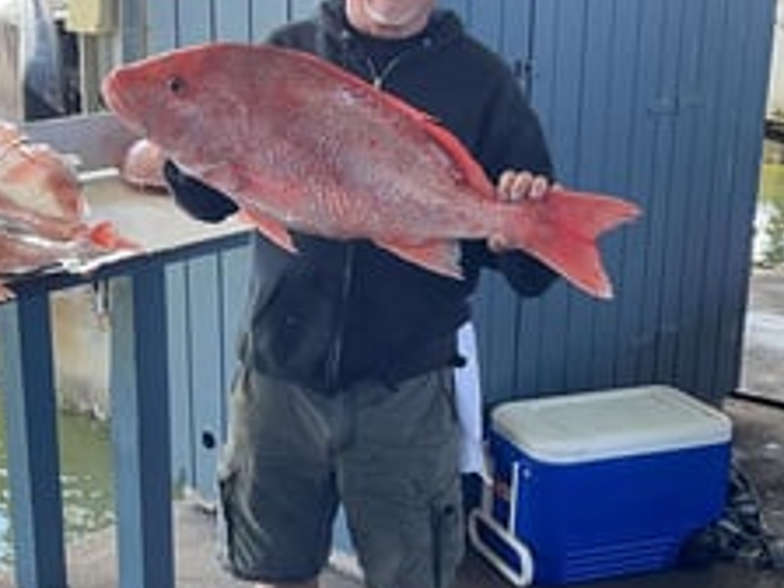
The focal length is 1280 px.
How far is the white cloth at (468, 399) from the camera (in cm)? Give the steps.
Edges: (464, 323), (473, 475)
Real span ≈ 34.6 cm
Span in pixels = √((473 - 464)² + (475 - 323)²) = 152 px
Distance from the camera = focal length · real span / span in pixels = 1280 · 34.6 / 152 = 291.4 cm
